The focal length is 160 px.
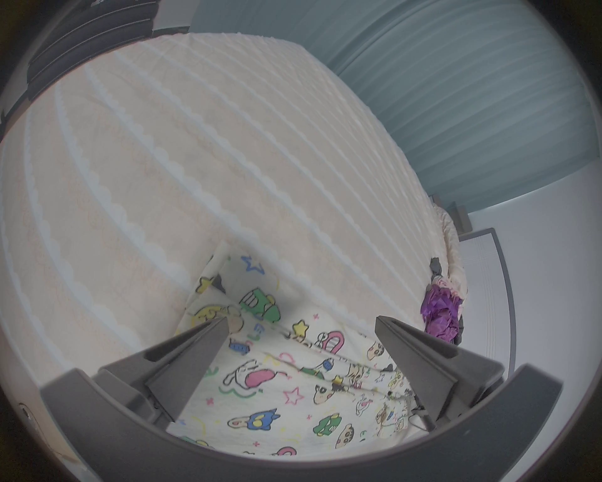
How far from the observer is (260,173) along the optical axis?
20.6 cm

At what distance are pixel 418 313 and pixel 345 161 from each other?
0.47 m

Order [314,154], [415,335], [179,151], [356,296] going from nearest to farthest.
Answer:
[415,335]
[179,151]
[356,296]
[314,154]

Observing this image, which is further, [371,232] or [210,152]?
[371,232]

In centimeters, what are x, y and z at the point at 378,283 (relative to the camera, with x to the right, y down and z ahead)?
(15.3, 8.2, 29.5)

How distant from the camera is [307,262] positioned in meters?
0.21

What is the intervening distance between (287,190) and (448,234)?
1.25m

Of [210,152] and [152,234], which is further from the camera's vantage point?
[210,152]

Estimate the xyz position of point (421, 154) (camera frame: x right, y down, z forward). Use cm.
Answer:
(97.4, -69.4, 102.4)

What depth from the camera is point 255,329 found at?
0.15 metres

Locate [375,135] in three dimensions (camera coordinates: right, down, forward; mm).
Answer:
(324, -458, 589)

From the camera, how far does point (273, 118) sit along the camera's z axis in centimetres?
25.1

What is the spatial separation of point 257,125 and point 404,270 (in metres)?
0.47

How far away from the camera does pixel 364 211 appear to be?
33.2 cm

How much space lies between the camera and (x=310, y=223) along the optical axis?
233 millimetres

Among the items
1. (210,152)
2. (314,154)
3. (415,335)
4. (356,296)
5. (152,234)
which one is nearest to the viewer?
(415,335)

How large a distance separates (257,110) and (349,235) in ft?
0.90

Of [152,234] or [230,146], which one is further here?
[230,146]

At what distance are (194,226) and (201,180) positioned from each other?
0.183 feet

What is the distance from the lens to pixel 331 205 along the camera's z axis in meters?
0.27

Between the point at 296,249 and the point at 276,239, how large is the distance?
0.03 meters

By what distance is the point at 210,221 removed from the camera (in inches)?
6.13

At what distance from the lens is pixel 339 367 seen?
0.18 meters
